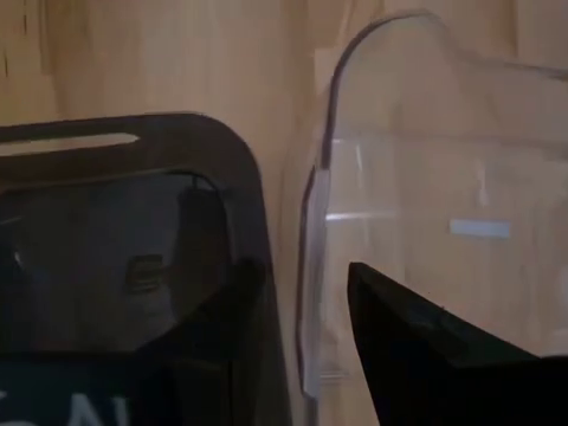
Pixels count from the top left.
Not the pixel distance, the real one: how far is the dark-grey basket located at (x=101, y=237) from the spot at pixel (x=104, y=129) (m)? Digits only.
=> 0.057
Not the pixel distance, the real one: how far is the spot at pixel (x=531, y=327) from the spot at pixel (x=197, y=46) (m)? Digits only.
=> 0.282
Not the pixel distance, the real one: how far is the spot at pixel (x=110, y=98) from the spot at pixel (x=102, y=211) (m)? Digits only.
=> 0.060
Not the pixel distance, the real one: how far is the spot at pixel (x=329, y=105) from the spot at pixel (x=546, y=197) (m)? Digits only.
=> 0.167
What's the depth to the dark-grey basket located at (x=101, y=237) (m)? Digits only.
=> 0.200
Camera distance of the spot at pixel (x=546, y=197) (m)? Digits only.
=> 0.265
